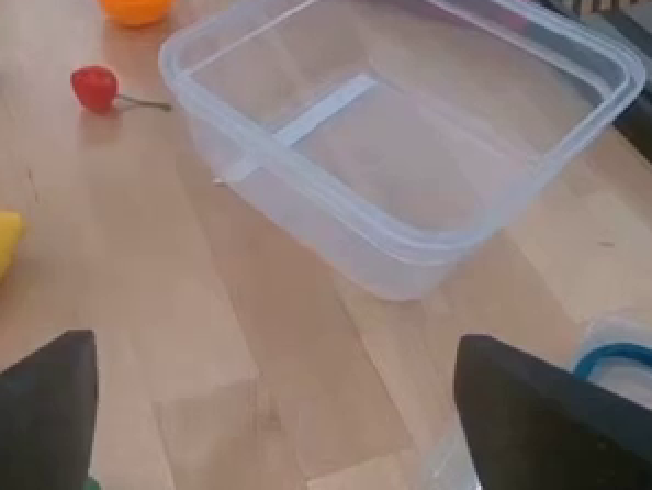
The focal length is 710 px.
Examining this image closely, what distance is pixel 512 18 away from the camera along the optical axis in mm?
377

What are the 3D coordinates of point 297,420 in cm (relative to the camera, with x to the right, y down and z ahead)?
(-1.2, 7.1, 28.8)

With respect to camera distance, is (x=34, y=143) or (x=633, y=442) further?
(x=34, y=143)

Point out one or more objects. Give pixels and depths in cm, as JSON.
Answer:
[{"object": "tupperware", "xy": [400, 108], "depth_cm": 41.9}]

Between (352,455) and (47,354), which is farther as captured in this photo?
(352,455)

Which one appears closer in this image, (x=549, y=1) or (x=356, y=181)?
(x=356, y=181)

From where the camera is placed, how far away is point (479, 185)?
0.39 meters

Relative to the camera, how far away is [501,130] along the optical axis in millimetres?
417

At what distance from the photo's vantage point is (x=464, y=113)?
0.42 m

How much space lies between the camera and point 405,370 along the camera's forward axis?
31.0 centimetres

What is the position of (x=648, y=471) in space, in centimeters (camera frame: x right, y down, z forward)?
(3.0, 2.1, 7.2)

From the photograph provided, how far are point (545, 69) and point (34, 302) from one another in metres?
0.28

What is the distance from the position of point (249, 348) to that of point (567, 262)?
0.524 ft

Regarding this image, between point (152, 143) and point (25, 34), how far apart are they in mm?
135

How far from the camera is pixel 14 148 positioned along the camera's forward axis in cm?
36.6

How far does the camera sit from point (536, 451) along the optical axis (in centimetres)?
8.9

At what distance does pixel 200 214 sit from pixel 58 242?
0.07 m

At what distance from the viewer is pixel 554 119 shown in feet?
1.40
